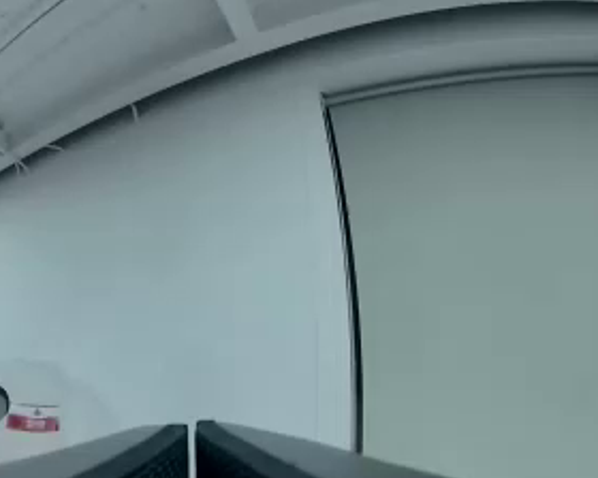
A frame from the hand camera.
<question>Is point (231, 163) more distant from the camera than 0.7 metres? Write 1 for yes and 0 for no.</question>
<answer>1</answer>
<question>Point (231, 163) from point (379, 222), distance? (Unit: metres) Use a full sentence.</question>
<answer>Taking depth into account, point (231, 163) and point (379, 222) are 0.59 metres apart.</answer>
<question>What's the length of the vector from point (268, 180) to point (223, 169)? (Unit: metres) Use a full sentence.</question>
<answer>Measured point to point, point (268, 180) and point (223, 169) are 0.20 metres apart.</answer>
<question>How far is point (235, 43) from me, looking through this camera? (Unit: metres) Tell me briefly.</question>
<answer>The picture puts point (235, 43) at a depth of 1.26 metres.</answer>
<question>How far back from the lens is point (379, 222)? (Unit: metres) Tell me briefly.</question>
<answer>Along the camera's viewing axis, point (379, 222) is 1.19 metres out.</answer>
